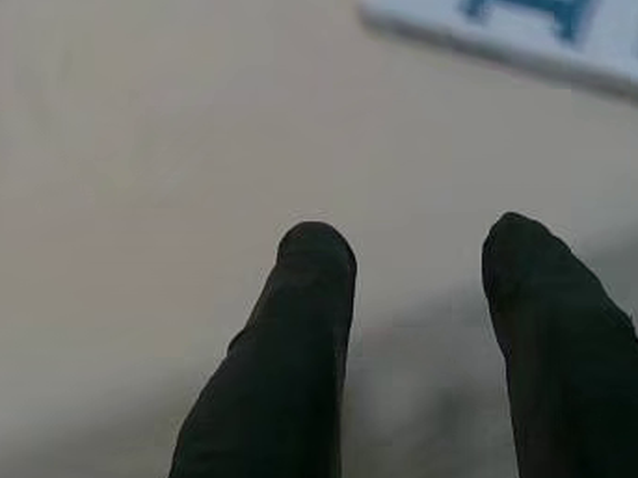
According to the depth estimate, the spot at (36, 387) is 22.4 cm from the camera.
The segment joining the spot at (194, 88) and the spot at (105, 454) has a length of 11.8 cm.
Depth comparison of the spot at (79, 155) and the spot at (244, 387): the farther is the spot at (79, 155).
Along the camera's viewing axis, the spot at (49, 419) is 22.2 cm out.
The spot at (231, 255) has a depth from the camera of 22.7 cm.
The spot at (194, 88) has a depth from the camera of 25.5 cm.
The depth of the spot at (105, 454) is 22.6 cm.
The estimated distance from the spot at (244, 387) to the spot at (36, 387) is 17.4 cm.
